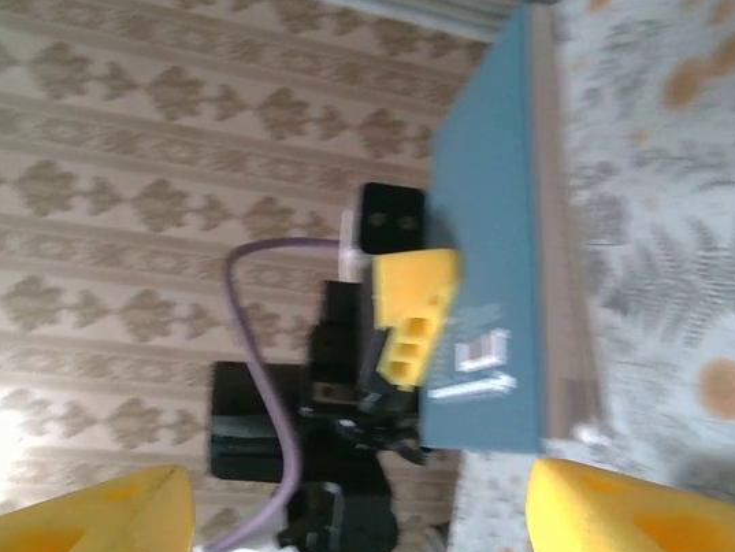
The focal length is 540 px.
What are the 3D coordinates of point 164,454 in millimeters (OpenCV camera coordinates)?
(-266, 233, 688)

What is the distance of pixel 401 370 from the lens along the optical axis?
0.227 metres

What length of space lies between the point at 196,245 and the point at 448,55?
0.430 meters

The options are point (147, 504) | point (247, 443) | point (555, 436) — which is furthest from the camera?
point (247, 443)

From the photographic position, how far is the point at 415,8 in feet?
2.332

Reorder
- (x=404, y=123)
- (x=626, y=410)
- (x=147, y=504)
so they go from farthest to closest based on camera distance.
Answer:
(x=404, y=123) → (x=626, y=410) → (x=147, y=504)

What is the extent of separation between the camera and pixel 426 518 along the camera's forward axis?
0.781 meters

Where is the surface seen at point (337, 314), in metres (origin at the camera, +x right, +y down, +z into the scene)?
(-0.015, 0.019, 0.267)

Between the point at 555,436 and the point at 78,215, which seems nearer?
the point at 555,436

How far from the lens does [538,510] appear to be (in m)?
0.088

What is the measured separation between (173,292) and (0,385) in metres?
0.235

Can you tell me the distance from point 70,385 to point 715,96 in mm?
731

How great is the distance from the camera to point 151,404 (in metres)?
0.680

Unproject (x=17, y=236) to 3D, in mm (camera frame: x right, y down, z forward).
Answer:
(-425, -48, 631)

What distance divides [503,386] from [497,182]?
6.8 cm

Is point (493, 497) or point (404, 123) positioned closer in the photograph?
point (493, 497)

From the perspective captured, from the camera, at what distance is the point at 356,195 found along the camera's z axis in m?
0.294

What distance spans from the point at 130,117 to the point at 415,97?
1.221 ft

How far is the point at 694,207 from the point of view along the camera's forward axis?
40.3 centimetres

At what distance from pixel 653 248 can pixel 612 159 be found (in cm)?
10.6

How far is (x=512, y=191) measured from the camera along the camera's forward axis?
16.9 centimetres

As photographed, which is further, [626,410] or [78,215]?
[78,215]

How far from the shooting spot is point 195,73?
66.8 cm
